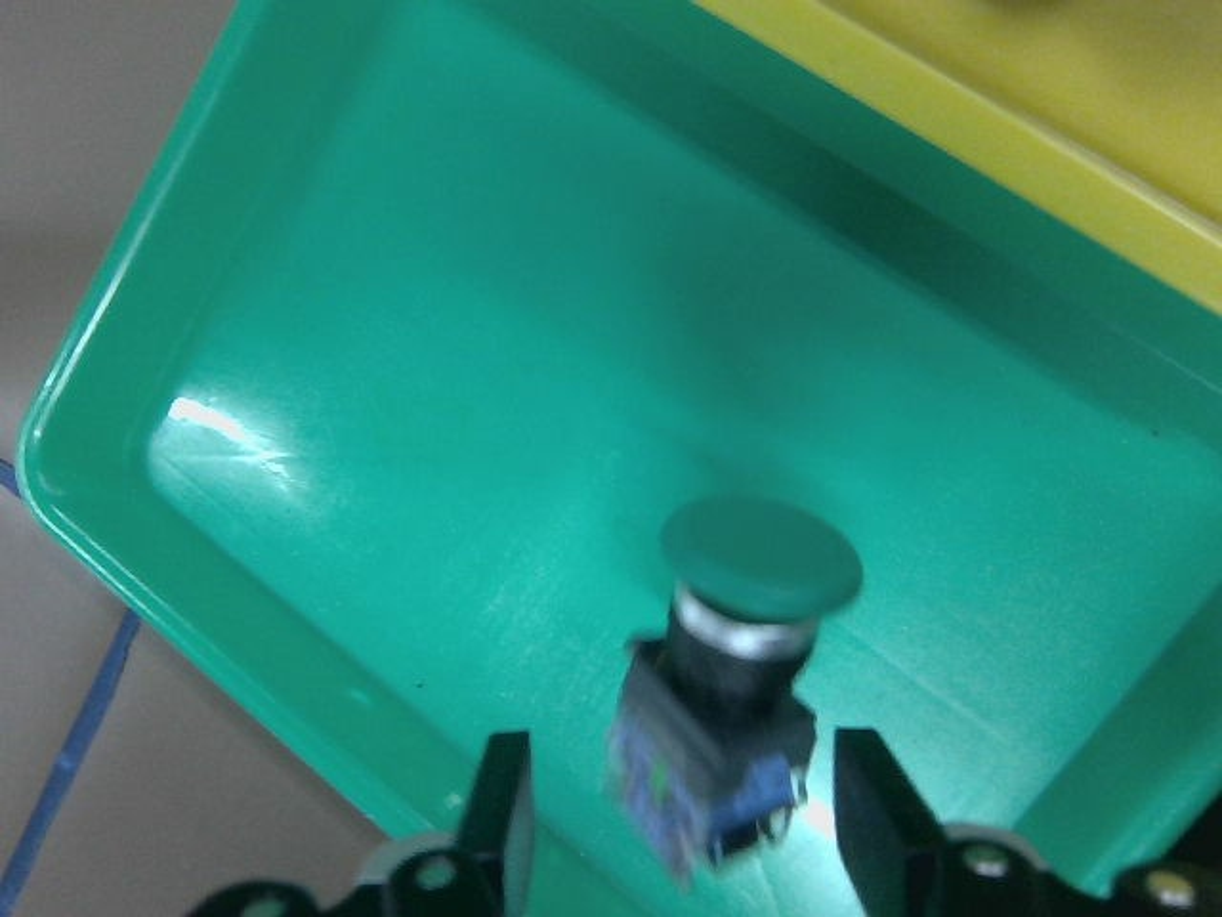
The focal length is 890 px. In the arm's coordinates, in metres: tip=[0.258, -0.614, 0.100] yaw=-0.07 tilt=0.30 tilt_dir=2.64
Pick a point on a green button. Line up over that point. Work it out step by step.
Green button: pixel (812, 568)
Going straight down, the gripper lands at: (720, 711)
Offset right in the image ≈ 0.019 m
Offset up in the image ≈ 0.029 m
Image right, in the arm's axes = (cos(yaw), sin(yaw)) = (cos(-0.07), sin(-0.07)) = (0.998, -0.070)
Image up, in the arm's axes = (-sin(yaw), cos(yaw)) = (0.070, 0.998)
Move = offset right × image right + offset up × image up = 0.019 × (0.998, -0.070) + 0.029 × (0.070, 0.998) = (0.021, 0.028) m
Target = tip + move = (0.258, -0.614) + (0.021, 0.028) = (0.279, -0.586) m
Length of the move = √(0.021² + 0.028²) = 0.035 m
Lined up before the move (within 0.02 m)? 0.035 ≥ 0.02, so no
